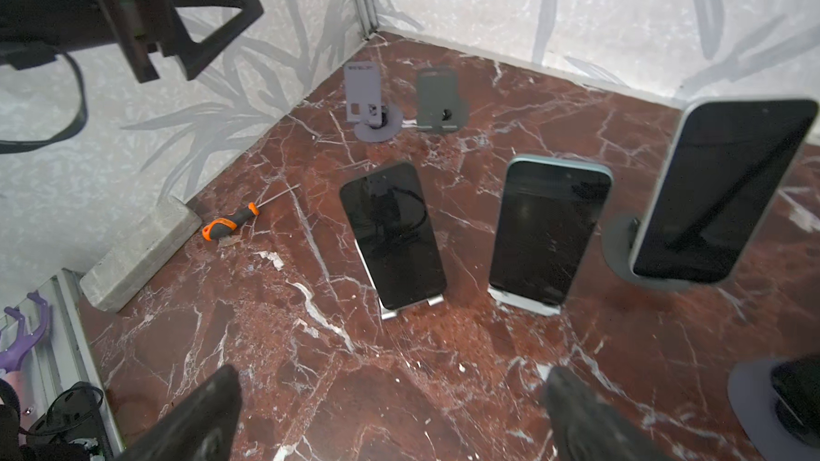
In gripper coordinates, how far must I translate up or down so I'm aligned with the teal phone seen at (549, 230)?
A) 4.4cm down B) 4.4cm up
A)
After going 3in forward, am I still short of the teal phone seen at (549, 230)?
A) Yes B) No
A)
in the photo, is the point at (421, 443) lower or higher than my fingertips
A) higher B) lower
B)
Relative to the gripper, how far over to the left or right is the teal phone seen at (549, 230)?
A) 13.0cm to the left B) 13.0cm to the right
B)
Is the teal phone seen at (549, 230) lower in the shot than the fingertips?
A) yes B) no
B)
